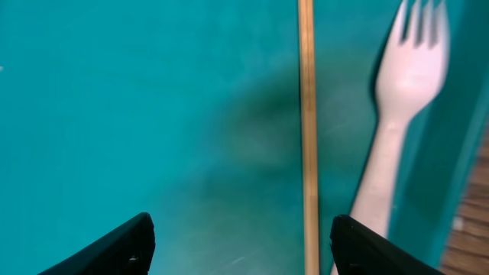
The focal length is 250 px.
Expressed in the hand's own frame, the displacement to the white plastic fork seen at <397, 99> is seven centimetres right, four centimetres up and four centimetres forward.
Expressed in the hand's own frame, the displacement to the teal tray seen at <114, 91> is eight centimetres left, three centimetres up and eight centimetres forward.
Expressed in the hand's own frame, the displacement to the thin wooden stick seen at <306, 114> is three centimetres right, three centimetres up and six centimetres forward.
